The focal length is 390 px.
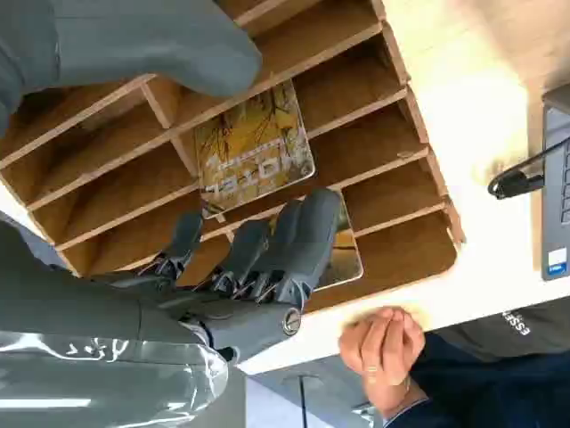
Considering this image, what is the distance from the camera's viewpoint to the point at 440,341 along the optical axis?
89.8 centimetres

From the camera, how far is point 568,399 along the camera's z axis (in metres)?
0.743

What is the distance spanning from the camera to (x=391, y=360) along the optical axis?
0.525 m

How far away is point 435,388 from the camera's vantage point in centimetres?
84.1

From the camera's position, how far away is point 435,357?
0.886 metres

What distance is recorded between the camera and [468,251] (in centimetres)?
46.1

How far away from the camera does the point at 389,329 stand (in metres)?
0.536

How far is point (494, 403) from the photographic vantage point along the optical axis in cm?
76.4

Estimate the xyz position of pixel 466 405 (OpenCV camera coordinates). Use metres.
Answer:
(0.368, 0.390, 0.792)
